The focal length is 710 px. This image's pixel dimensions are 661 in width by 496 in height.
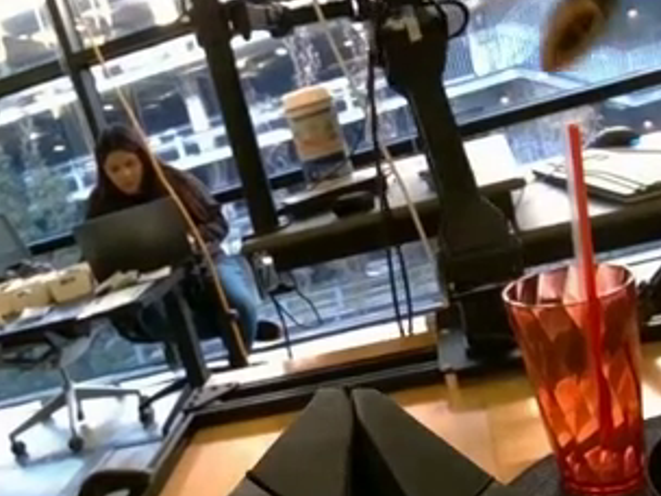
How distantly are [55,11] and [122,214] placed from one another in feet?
5.021

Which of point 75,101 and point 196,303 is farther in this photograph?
point 75,101

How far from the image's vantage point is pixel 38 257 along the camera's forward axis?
11.724 feet

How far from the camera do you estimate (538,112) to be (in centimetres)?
332.4

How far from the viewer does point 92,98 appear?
3.497 meters

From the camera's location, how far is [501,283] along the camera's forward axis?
777 mm

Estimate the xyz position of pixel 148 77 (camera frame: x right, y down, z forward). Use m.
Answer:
(-0.902, -0.838, 3.476)

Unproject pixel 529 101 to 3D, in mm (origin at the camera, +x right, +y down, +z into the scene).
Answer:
(899, -664, 3321)

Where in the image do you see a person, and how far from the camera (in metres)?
(122, 170), 2.603 metres

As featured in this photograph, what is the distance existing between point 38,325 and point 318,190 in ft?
4.205

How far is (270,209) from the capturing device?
1.165m

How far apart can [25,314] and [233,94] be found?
1546 mm

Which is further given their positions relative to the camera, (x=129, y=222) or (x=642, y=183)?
(x=129, y=222)

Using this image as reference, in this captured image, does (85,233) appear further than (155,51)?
No

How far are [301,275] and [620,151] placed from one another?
2.068ft

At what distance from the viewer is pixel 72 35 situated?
3.448 metres

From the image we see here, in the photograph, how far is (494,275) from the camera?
0.778 metres

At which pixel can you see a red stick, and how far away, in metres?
[581, 205], 0.449 metres

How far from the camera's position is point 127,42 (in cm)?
346.4
